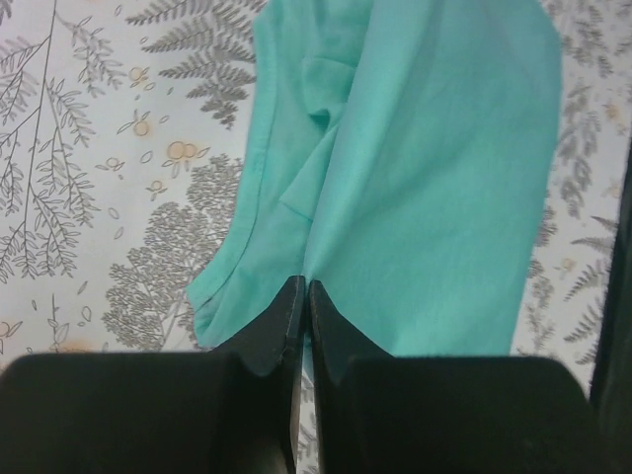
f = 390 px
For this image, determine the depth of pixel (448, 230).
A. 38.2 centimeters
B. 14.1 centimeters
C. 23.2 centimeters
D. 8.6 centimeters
C.
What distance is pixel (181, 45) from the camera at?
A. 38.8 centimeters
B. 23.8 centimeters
B.
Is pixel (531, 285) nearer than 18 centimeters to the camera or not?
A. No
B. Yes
A.
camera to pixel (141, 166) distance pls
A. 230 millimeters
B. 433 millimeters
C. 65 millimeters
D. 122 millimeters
A.
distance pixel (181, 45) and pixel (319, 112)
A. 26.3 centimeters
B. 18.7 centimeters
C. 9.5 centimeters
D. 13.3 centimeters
C.
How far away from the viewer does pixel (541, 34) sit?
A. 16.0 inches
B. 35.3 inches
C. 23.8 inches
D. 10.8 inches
D.
